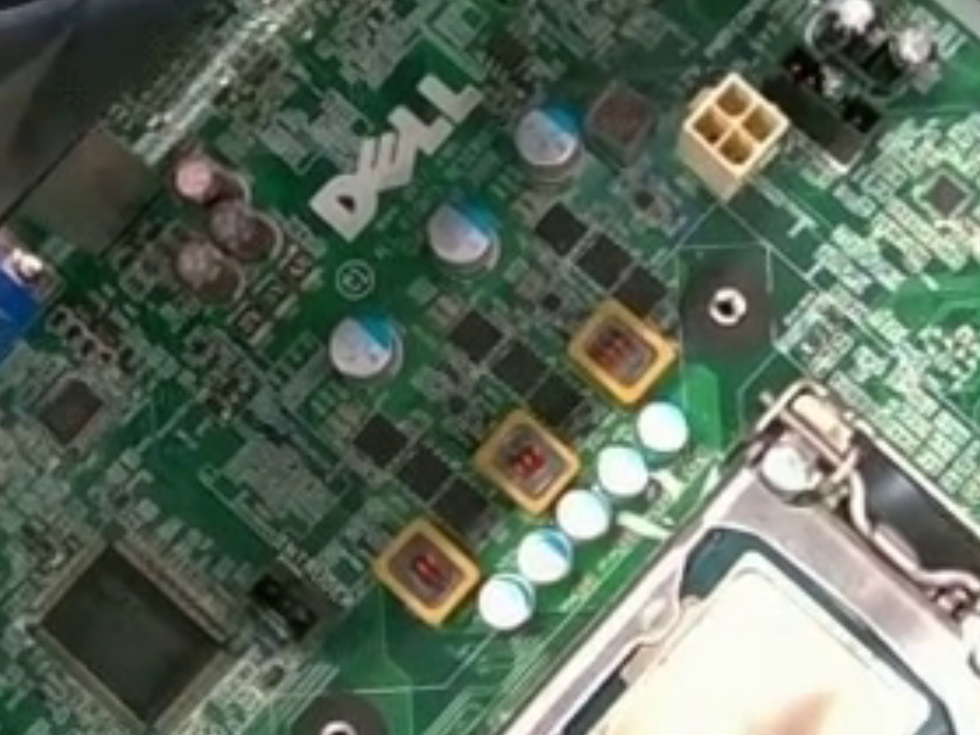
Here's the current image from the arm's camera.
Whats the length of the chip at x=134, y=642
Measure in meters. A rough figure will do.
0.02 m
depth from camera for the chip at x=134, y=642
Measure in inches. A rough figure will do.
7 in
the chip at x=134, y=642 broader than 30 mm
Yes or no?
No
